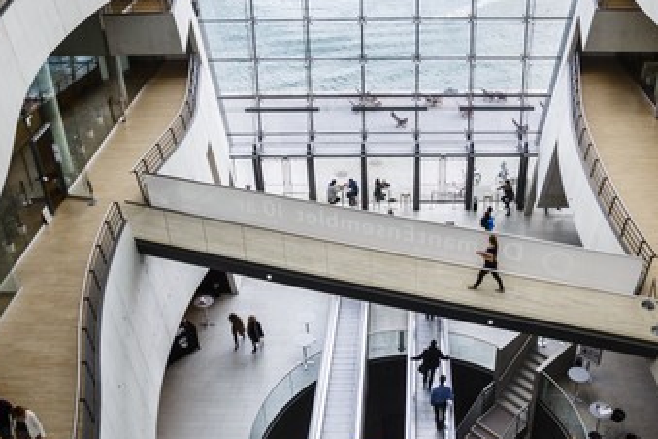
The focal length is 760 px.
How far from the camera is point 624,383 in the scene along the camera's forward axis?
15.2 metres

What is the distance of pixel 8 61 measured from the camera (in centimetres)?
1076

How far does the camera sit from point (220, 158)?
67.8 ft

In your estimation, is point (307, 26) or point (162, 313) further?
point (307, 26)

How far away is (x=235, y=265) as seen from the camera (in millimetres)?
12793

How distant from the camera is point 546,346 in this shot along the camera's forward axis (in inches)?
638

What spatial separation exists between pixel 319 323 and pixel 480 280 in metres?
6.91

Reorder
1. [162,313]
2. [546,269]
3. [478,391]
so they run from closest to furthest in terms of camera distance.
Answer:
[546,269] → [162,313] → [478,391]

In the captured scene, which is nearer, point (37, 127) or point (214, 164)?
point (37, 127)

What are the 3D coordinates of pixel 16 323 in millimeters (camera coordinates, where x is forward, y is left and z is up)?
(11589, 4574, -1529)

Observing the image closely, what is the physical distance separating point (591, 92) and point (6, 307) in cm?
1360

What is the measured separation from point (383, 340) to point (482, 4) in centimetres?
1017

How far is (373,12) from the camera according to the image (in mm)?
21029

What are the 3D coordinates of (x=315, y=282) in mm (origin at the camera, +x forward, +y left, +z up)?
(12626, 197, -1041)

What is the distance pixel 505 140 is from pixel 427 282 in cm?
1123

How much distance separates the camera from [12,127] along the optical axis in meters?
10.5

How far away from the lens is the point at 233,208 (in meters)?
13.1

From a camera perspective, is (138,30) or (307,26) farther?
(307,26)

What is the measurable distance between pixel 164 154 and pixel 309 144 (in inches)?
257

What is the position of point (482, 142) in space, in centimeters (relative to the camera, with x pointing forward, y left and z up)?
(2243, -461, 229)

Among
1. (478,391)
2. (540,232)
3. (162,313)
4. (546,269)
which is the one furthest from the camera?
(540,232)

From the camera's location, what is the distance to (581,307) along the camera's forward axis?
11551 mm

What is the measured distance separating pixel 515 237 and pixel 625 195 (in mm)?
3541
